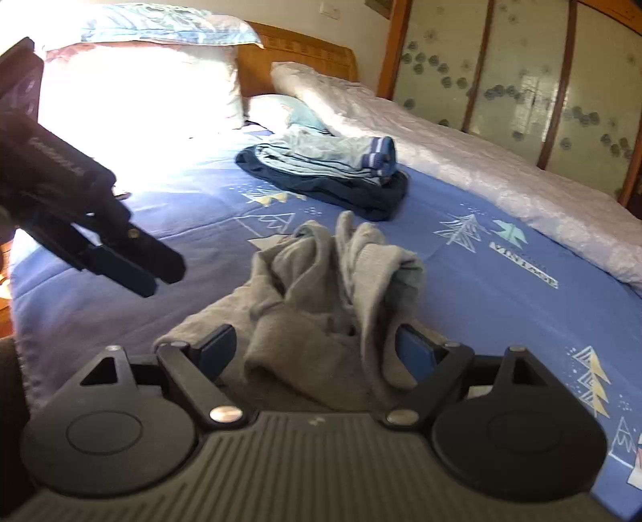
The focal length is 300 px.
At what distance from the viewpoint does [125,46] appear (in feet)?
1.825

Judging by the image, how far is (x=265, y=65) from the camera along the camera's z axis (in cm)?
122.1

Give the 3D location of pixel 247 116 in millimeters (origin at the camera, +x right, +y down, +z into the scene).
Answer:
(-250, -541, 1048)

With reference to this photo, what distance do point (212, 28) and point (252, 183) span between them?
63.1 cm

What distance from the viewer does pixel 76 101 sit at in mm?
531

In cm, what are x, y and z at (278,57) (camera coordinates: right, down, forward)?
(-17.0, -100.7, 126.7)

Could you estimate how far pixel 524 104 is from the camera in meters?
1.559

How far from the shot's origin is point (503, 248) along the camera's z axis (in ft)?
1.582

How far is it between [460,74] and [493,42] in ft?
1.369

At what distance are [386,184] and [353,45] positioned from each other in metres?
1.782

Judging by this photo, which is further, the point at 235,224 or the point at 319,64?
the point at 319,64

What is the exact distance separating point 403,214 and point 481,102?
200.1cm

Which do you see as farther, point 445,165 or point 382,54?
point 382,54

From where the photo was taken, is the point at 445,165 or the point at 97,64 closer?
the point at 97,64

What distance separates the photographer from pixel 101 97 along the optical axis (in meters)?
0.579

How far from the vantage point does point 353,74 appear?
1.760 metres

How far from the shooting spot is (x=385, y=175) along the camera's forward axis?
0.579 metres
